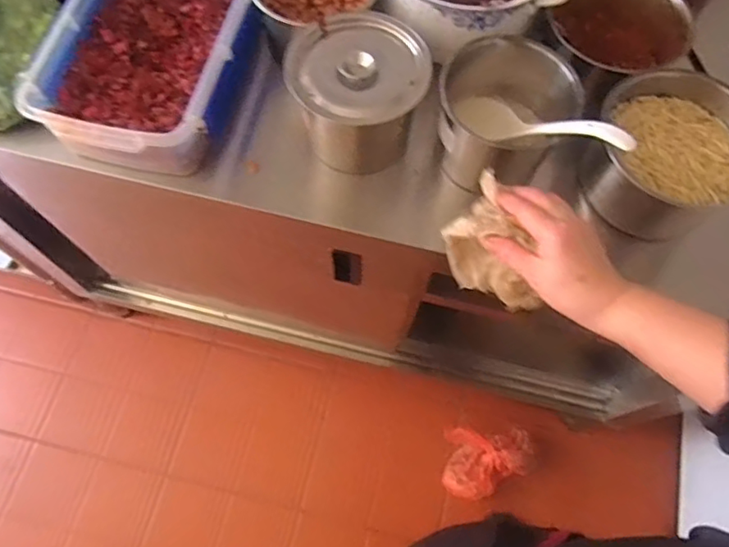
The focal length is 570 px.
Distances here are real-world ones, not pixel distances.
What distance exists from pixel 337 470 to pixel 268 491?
0.491ft

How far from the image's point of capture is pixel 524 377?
3.595ft

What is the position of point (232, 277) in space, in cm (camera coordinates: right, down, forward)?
(-25.0, 0.8, 107.2)

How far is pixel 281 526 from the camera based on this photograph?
1173 mm

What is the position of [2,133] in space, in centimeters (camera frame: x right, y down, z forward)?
(-37.5, -14.5, 58.6)

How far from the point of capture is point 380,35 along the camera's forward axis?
0.549 m

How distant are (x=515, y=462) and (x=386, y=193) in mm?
700

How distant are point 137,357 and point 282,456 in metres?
0.389

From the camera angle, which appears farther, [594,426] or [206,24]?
[594,426]

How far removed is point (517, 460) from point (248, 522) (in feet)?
1.839

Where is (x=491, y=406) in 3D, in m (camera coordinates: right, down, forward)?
(0.284, 0.297, 1.270)

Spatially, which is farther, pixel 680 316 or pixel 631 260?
pixel 631 260

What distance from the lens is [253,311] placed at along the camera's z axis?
1119 mm

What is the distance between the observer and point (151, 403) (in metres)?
1.242

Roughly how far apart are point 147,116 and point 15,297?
933 millimetres

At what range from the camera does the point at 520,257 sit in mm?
463

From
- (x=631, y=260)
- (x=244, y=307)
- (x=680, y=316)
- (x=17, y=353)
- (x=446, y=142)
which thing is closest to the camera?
(x=680, y=316)

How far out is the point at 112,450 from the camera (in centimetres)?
120.7

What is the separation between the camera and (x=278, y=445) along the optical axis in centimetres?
123.4

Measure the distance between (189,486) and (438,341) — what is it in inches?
23.79

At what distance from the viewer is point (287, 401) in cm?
126.2

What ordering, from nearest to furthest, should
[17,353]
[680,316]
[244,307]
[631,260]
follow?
[680,316]
[631,260]
[244,307]
[17,353]
